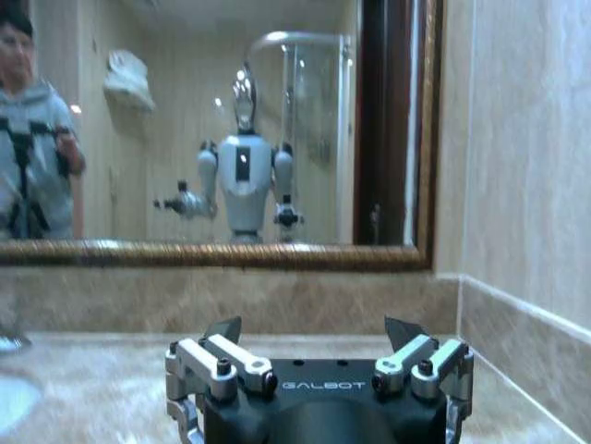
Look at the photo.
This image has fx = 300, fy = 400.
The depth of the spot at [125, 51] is 76 inches.
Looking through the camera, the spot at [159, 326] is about 27 inches away.
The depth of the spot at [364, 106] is 56 inches.
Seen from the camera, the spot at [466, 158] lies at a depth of 31 inches.
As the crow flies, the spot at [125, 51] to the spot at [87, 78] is 16 inches.
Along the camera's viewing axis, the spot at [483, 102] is 29 inches out.
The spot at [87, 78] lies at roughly 63 inches from the camera.
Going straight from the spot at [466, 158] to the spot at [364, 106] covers 28 inches.
